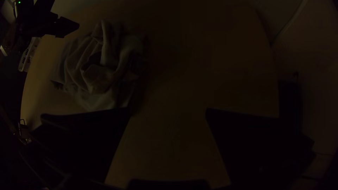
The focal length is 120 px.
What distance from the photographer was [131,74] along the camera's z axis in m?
0.20

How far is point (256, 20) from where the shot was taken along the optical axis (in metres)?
0.25

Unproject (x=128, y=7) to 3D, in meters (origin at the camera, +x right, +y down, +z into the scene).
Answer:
(-0.129, -0.235, 0.324)

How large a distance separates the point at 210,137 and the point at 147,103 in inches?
5.13

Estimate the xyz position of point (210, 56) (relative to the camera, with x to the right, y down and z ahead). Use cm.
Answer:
(8.5, -4.9, 23.2)

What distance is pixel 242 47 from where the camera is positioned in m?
0.23

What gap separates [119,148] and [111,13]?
0.39m

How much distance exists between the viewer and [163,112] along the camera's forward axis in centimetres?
20.9

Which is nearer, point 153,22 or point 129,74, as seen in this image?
point 129,74

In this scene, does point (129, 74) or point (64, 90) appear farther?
point (64, 90)

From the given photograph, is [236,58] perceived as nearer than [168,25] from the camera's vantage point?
Yes

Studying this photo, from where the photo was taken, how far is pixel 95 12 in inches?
13.94

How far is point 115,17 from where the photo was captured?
31.5 cm

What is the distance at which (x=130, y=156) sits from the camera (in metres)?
0.19

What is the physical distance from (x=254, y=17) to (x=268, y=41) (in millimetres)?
89

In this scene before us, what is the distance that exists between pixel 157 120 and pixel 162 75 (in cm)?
8.4

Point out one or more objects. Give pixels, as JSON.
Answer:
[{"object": "heaped t-shirt", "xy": [101, 70]}]

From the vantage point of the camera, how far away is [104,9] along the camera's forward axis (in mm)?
347
